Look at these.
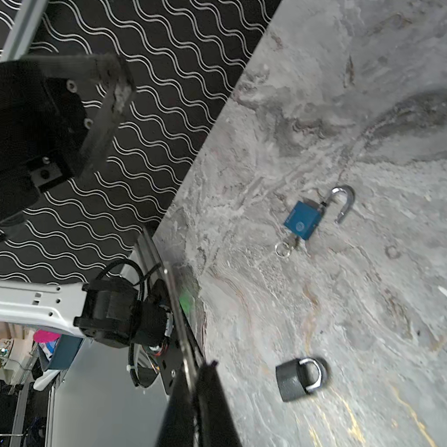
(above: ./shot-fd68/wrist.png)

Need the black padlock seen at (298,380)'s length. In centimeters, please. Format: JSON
{"answer_cm": 5.3}

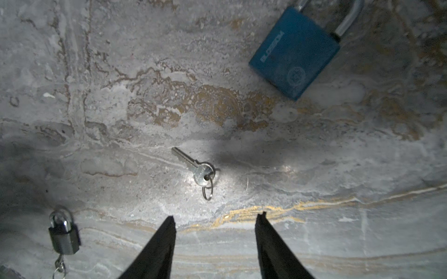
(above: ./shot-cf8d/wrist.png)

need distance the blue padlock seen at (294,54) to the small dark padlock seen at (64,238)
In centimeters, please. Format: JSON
{"answer_cm": 28.4}

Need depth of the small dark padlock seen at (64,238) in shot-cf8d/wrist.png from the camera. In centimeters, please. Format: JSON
{"answer_cm": 18.0}

